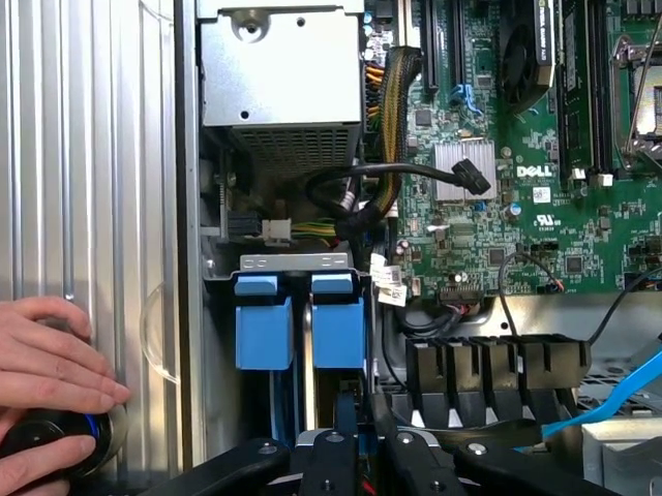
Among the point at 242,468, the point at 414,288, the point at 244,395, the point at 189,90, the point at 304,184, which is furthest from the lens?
the point at 414,288

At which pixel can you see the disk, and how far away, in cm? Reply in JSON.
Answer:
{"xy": [339, 320], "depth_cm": 16.8}

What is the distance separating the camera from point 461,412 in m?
0.225

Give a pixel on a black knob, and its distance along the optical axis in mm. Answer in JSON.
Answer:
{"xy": [47, 438], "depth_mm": 273}

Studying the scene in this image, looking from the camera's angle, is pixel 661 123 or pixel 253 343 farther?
pixel 661 123

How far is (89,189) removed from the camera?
33.3cm

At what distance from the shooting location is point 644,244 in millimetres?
307

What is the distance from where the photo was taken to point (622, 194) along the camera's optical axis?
308mm

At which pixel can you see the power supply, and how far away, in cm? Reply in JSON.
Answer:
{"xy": [279, 83], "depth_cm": 16.0}

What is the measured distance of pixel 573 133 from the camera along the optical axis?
29.4 cm

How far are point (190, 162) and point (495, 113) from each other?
0.247 meters

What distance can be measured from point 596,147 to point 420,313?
18.3 cm

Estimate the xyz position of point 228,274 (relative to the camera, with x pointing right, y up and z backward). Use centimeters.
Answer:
(-4.8, -1.0, -19.2)

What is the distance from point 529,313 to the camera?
12.73 inches

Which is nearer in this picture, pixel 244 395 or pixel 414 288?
pixel 244 395

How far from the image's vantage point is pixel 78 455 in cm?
27.3

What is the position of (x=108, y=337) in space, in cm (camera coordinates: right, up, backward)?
(-18.1, -6.9, -33.0)

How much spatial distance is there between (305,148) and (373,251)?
3.45 inches

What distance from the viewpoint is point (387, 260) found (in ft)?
0.840

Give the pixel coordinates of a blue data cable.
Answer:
[609, 398]

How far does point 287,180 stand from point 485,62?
0.605ft
